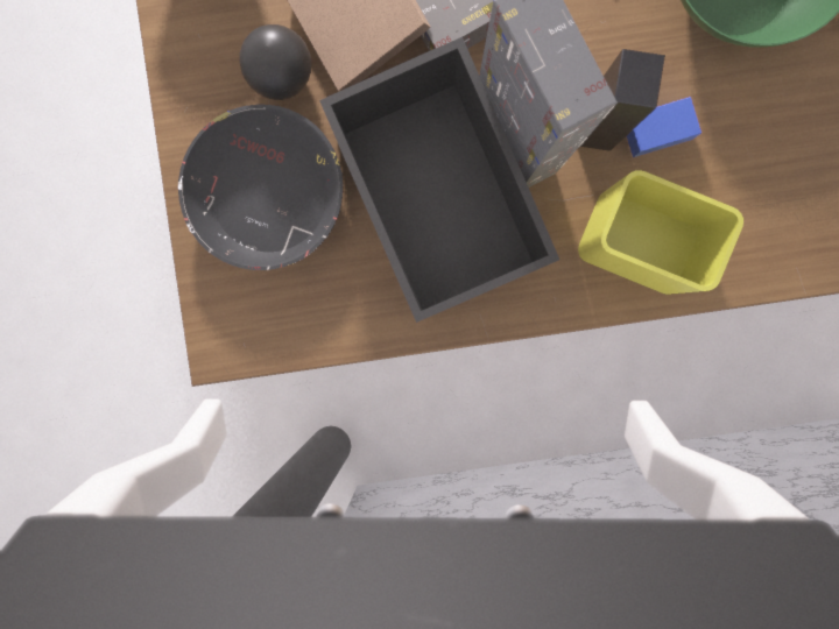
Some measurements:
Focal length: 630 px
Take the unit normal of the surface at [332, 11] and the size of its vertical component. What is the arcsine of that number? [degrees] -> 69
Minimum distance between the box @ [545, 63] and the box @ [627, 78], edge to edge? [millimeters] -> 25
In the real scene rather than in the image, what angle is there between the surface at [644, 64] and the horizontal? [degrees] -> 0
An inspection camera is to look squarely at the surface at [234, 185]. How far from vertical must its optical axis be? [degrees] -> 0
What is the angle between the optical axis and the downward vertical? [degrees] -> 1
